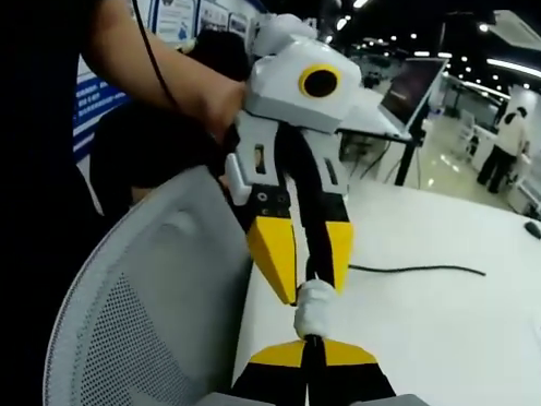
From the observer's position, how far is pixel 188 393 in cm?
18.6

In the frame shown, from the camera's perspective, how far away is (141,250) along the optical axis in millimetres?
217

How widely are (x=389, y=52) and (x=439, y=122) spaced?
210.9cm

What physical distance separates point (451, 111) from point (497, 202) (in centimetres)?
320.5

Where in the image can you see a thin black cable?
(314, 378)

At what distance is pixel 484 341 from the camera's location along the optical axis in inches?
7.71

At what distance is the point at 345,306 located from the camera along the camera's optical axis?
0.288m

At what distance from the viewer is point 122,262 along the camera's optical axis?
193 mm

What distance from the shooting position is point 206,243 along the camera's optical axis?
301 mm

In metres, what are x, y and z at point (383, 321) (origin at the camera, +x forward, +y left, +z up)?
(0.262, -0.154, -0.164)

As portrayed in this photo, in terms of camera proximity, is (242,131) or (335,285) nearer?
(335,285)

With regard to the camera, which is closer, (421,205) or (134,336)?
(134,336)

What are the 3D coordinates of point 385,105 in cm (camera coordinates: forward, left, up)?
(67.4, -37.8, 34.9)

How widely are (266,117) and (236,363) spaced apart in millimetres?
260

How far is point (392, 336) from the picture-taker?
24.1 centimetres

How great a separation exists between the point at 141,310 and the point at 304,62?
0.847ft

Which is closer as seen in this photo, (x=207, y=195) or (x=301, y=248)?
(x=207, y=195)

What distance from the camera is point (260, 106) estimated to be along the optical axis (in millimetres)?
152
